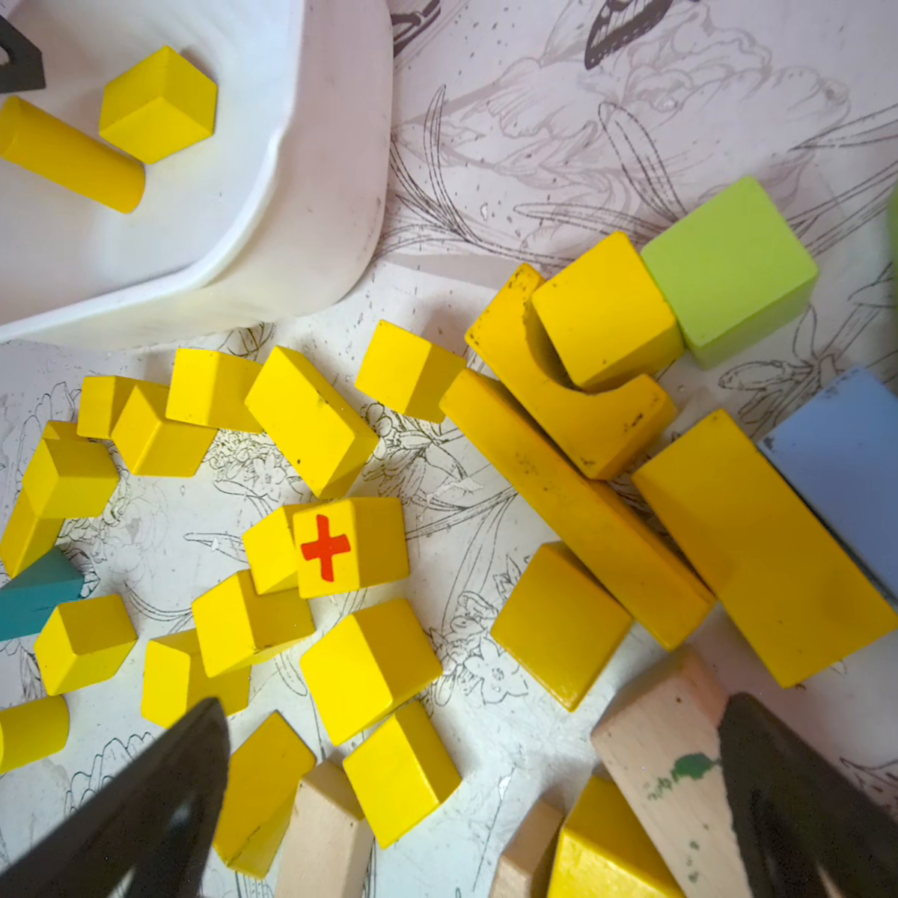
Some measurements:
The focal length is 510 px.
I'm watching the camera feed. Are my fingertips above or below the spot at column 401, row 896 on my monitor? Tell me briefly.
In the image, the fingertips are above the spot at column 401, row 896.
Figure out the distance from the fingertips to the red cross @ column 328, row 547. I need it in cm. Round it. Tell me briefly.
About 10 cm straight-line.
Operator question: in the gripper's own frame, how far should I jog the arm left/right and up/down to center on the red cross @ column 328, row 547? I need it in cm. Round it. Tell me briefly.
It's 5 cm to the left and 2 cm down.
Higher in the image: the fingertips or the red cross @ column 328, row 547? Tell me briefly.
In the image, the red cross @ column 328, row 547 appears higher than the fingertips.
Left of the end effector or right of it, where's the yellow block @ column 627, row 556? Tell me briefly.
The yellow block @ column 627, row 556? right.
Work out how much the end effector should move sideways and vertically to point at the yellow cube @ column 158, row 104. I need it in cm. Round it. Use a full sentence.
16 cm to the left and 12 cm up should do it.
